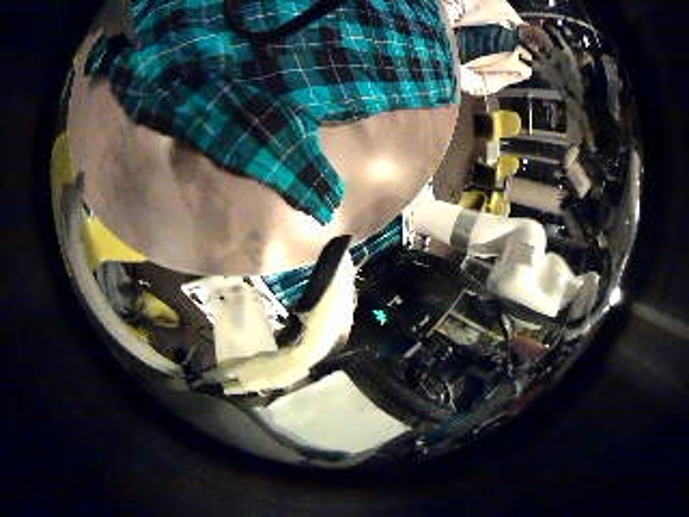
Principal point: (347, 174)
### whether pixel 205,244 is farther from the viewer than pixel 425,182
Nope.

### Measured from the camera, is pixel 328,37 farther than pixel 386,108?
Nope.

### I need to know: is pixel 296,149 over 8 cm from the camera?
Yep.

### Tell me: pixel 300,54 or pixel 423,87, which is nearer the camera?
Pixel 300,54 is in front.

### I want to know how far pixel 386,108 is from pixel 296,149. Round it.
The distance is about 14 cm.

